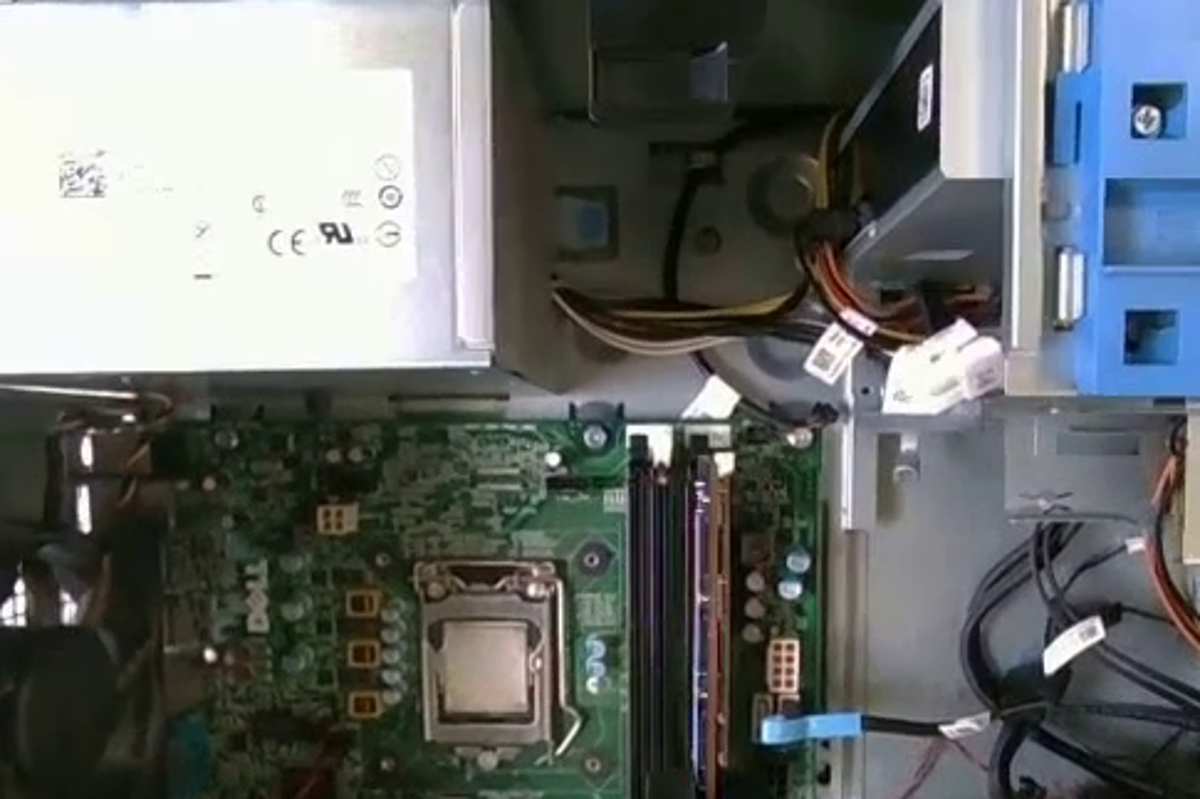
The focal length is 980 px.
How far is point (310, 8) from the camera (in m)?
0.199
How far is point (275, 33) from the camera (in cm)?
19.9
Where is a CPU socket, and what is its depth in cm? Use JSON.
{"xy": [493, 641], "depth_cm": 34.8}
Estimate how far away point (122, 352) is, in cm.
20.5
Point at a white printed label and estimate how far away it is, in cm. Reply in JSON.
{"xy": [1087, 632], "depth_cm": 32.4}
